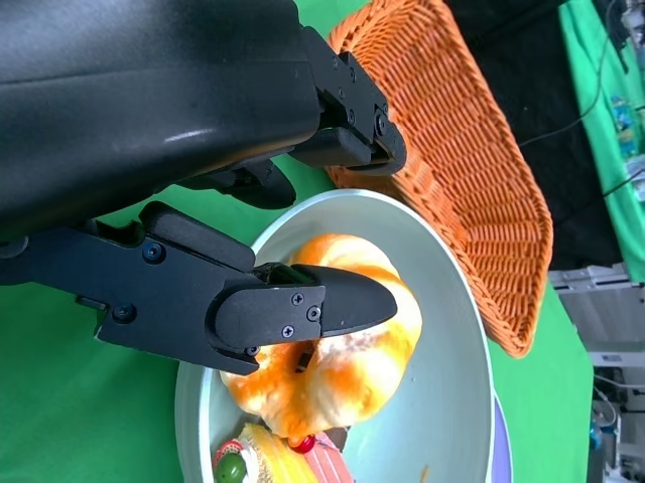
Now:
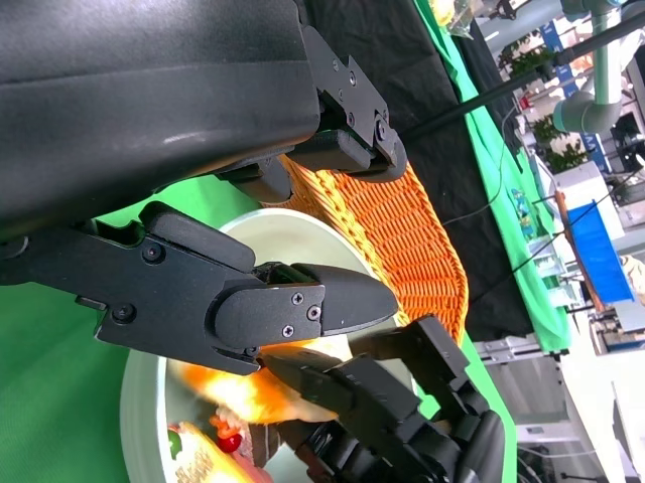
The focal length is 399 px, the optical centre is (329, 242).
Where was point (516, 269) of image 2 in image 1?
[608, 192]
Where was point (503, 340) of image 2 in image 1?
[584, 269]
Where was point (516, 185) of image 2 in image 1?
[618, 91]
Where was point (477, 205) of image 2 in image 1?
[565, 121]
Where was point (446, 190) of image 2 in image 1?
[528, 104]
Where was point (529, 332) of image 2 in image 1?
[616, 262]
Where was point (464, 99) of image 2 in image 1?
out of view
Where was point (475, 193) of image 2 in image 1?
[564, 106]
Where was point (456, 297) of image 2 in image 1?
[537, 243]
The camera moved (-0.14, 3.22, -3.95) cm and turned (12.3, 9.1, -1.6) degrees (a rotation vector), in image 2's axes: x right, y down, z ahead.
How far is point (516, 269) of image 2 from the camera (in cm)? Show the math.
Same point in image 1: (608, 192)
Lens distortion: small
Without the rotation = (608, 192) rotated by (-12.3, -9.1, 1.6) degrees = (522, 285)
Disparity in y = 285 - 269 = 16 px
Pixels from centre = 285 - 242 = 43 px
Depth = (focal length · move down - pixels from centre · move ahead) / disparity = (399 · 3.22 - 43 · (-3.95)) / 16 = (1284.78 - (-169.85)) / 16 = 1454.63 / 16 = 90.9 cm
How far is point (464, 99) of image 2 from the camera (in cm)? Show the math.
Same point in image 1: out of view, so can't triangulate
Depth ≈ 81.9 cm
